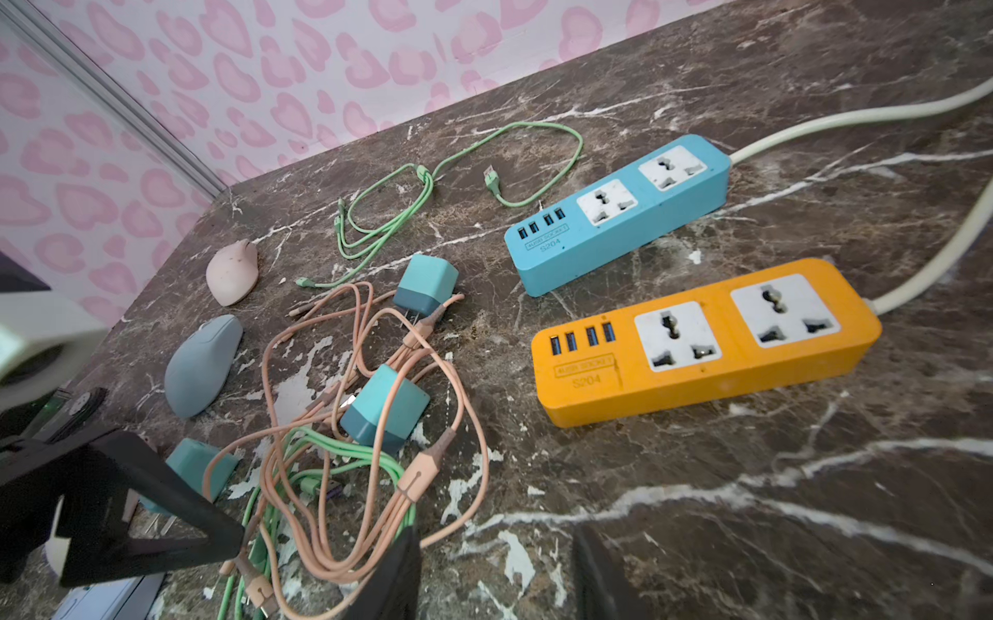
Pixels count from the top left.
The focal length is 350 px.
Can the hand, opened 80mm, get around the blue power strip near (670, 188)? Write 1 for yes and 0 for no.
1
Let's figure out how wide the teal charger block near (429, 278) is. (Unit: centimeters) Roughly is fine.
About 4cm.
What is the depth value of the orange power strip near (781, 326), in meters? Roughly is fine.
It's about 0.17m away.
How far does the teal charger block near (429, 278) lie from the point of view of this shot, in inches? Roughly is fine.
11in or so.
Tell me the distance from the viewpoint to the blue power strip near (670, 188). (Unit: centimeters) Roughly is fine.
Roughly 24cm.
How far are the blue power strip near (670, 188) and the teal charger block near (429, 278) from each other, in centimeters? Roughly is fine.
It comes to 19cm.
